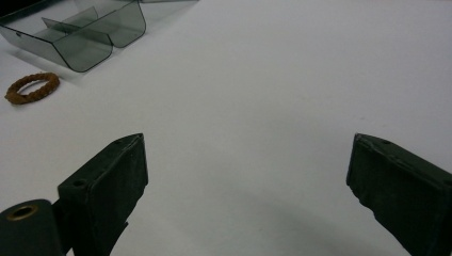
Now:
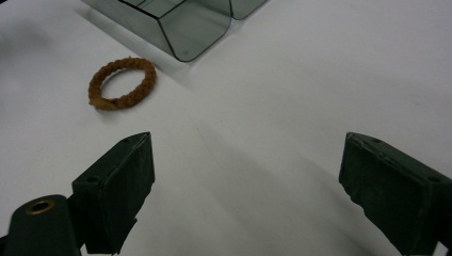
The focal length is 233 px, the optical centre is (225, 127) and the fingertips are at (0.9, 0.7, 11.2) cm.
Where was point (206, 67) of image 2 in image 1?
[95, 75]
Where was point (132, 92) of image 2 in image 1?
[38, 89]
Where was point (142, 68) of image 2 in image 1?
[49, 79]
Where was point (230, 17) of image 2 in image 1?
[112, 46]
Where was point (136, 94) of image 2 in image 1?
[41, 91]
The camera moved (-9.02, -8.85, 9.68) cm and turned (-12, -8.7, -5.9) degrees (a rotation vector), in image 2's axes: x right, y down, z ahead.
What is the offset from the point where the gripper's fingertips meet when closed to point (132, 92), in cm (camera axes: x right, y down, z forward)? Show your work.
Match in image 1: (38, 89)
Lens distortion: small
Without the rotation = (38, 89) rotated by (12, 8.7, 5.9) degrees = (88, 26)
Disparity in y = 26 - 92 = -66 px
Pixels from centre = 26 - 127 = -101 px
Depth = (focal length * move down - pixels from centre * move ahead) / disparity = (233 * (-8.85) - (-101) * 9.68) / (-66) = (-2062.05 - (-977.68)) / (-66) = -1084.37 / (-66) = 16.4 cm
Right of the camera = (x - centre x) * depth / focal length = (132 - 225) * 16.4 / 233 = -6.5 cm
Down from the camera = (y - centre y) * depth / focal length = (92 - 127) * 16.4 / 233 = -2.5 cm
From the fingertips = (right, down, depth) - fingertips = (-6.5, -2.5, 16.4) - (0.9, 0.7, 11.2) = (-7.4, -3.2, 5.2) cm
Is that point where the fingertips would close? no
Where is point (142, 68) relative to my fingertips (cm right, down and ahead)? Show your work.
Match in image 1: (49, 79)
Lens distortion: small
Without the rotation = (49, 79) rotated by (12, 8.7, 5.9) degrees = (97, 16)
Disparity in y = 16 - 68 = -52 px
Pixels from centre = 16 - 127 = -111 px
Depth = (focal length * move down - pixels from centre * move ahead) / disparity = (233 * (-8.85) - (-111) * 9.68) / (-52) = (-2062.05 - (-1074.48)) / (-52) = -987.57 / (-52) = 19.0 cm
Right of the camera = (x - centre x) * depth / focal length = (142 - 225) * 19.0 / 233 = -6.8 cm
Down from the camera = (y - centre y) * depth / focal length = (68 - 127) * 19.0 / 233 = -4.8 cm
From the fingertips = (right, down, depth) - fingertips = (-6.8, -4.8, 19.0) - (0.9, 0.7, 11.2) = (-7.7, -5.5, 7.8) cm
Is that point where the fingertips would close? no
